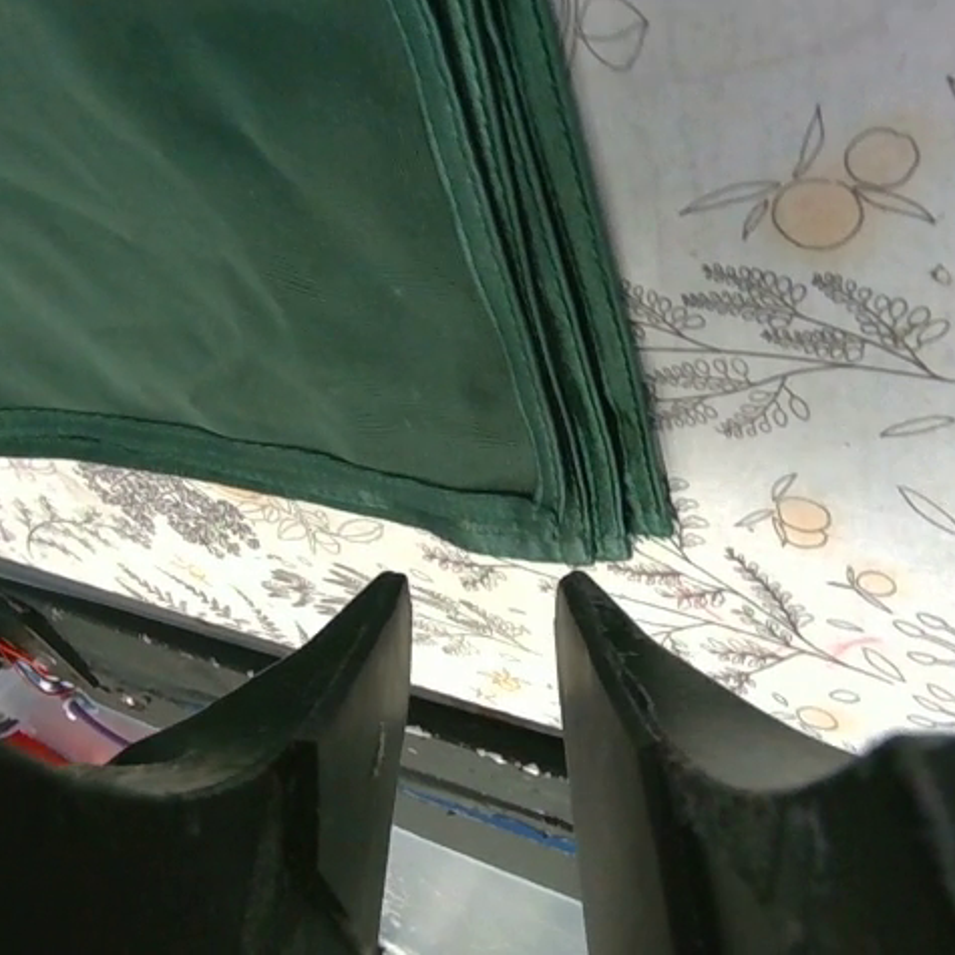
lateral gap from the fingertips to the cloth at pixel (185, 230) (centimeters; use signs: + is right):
-6
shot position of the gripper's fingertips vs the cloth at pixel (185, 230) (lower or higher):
lower
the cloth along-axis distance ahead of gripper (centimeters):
7
